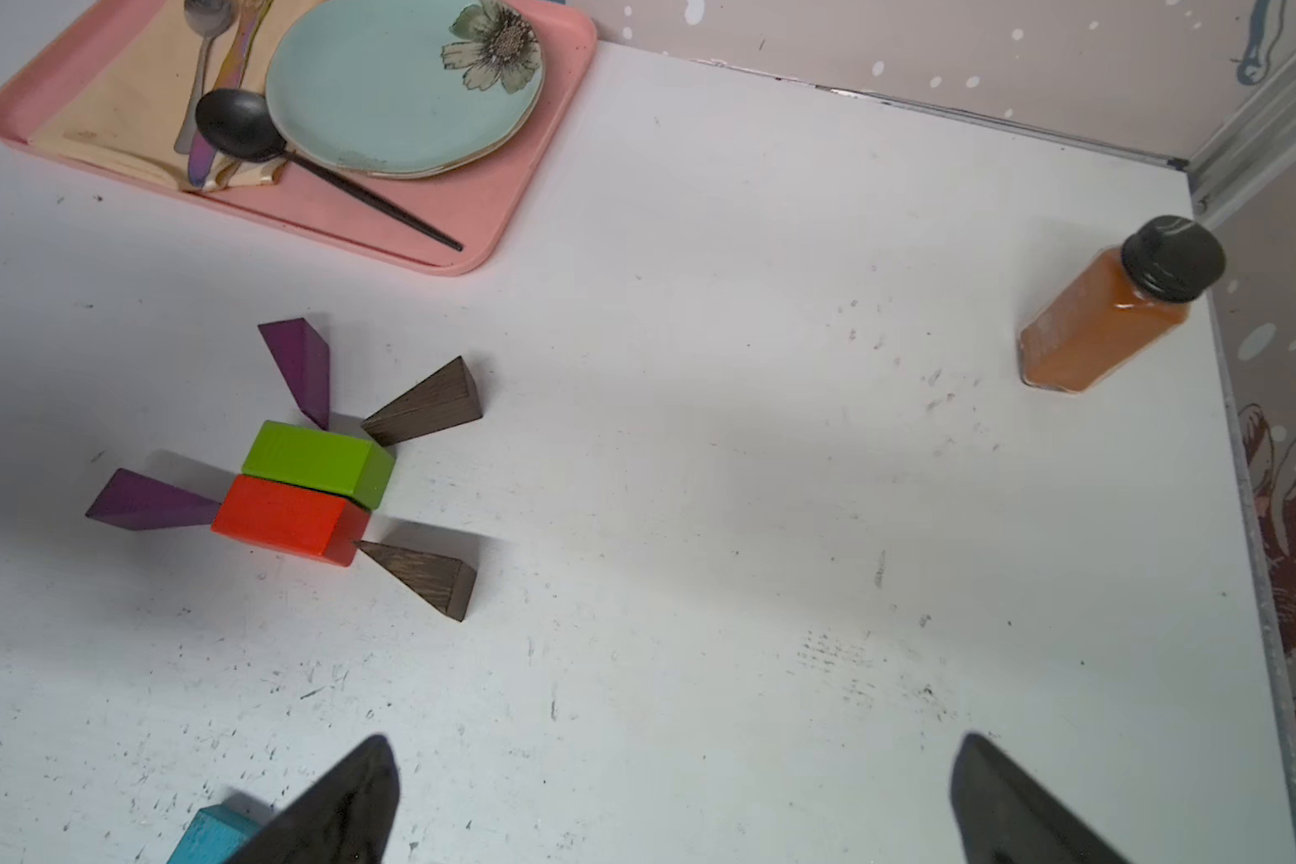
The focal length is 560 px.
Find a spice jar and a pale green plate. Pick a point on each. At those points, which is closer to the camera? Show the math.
Spice jar: at (1130, 297), depth ≈ 29.2 cm
Pale green plate: at (407, 69), depth ≈ 43.2 cm
Depths: 29.2 < 43.2
Answer: spice jar
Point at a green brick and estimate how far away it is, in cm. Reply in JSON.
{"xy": [302, 456], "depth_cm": 29.5}
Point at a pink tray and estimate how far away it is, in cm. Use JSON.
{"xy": [467, 200], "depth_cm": 39.7}
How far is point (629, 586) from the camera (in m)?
0.31
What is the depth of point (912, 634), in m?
0.31
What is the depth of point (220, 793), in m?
0.26
